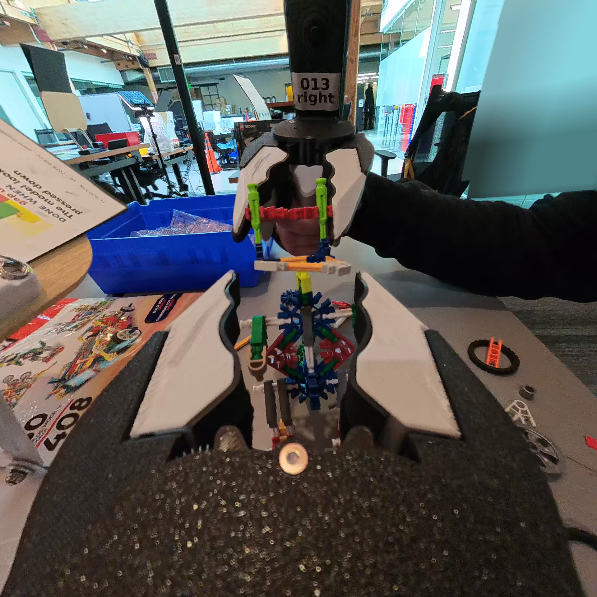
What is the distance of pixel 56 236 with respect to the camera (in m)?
0.162

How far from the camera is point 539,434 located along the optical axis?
0.202 meters

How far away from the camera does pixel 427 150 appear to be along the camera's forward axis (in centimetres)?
155.6

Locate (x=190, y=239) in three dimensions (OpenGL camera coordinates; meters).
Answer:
(-0.153, 0.083, -0.355)

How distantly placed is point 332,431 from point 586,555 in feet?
0.541

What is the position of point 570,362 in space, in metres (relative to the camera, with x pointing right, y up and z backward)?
(1.180, -0.277, -1.087)

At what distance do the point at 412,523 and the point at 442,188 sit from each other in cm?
186.4

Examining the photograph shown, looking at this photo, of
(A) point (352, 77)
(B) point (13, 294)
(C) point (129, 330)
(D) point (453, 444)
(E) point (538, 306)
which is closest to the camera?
(D) point (453, 444)

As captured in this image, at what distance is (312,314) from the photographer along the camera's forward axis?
0.535 feet

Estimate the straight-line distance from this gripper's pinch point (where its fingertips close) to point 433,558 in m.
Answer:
0.127

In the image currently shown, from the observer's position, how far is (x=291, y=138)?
0.668 ft

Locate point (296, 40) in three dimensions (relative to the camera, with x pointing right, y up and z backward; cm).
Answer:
(-0.1, 18.7, -18.2)

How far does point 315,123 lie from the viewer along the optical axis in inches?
8.79

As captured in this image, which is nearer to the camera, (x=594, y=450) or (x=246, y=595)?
(x=246, y=595)

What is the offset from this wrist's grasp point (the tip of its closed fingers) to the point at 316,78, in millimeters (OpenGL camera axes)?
(15, 162, -51)

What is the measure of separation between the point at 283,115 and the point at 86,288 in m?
2.628

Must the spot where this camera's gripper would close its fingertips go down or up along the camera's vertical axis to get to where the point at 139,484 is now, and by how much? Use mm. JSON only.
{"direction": "down", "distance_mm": 51}

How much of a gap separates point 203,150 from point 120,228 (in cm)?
101.2

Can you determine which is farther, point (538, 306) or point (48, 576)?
point (538, 306)

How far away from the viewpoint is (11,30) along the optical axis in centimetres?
445.8

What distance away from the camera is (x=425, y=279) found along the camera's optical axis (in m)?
0.401

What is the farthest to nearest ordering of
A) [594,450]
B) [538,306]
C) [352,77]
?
[352,77] > [538,306] > [594,450]

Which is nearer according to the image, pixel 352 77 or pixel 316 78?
pixel 316 78

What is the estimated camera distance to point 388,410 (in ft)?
0.210

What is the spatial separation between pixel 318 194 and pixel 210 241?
0.259 metres

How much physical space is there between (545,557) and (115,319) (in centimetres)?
44.0

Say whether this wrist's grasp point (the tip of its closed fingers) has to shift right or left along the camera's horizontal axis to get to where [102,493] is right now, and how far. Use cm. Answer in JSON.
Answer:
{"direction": "left", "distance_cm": 3.9}
